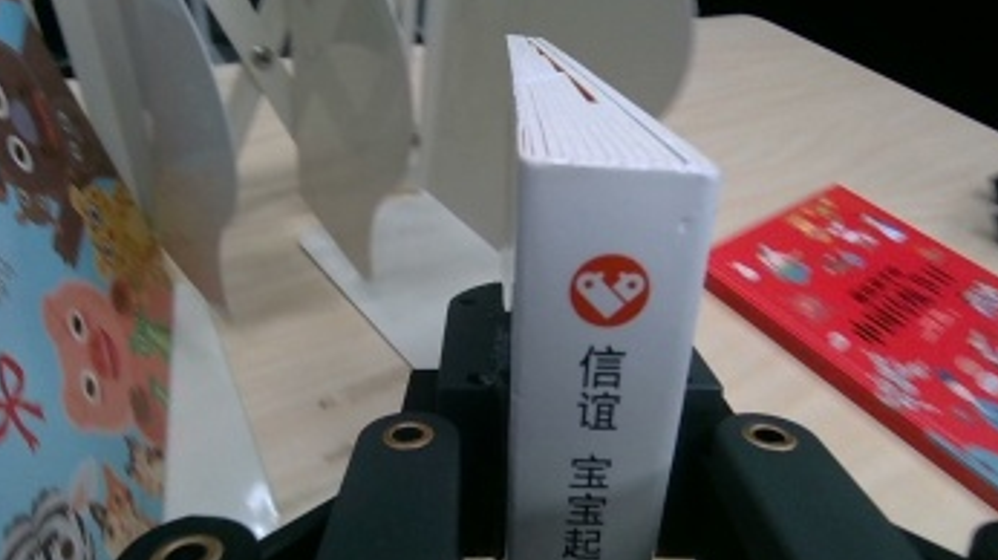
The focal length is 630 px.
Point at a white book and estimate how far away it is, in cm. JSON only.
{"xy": [615, 186], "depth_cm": 5.5}
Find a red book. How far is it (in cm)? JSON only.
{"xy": [961, 359], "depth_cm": 32.3}
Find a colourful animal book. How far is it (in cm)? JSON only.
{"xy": [27, 275], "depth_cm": 16.1}
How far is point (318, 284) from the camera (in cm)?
30.2
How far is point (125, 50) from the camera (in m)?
0.217
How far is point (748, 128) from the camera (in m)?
0.514
